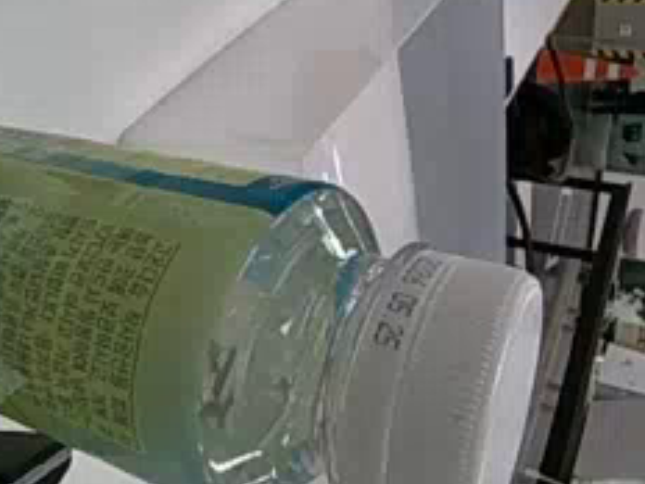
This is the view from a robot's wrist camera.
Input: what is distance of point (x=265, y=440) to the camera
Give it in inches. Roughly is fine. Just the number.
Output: 3
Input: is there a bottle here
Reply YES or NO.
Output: YES
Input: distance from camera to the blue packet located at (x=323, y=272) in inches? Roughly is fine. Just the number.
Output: no blue packet visible
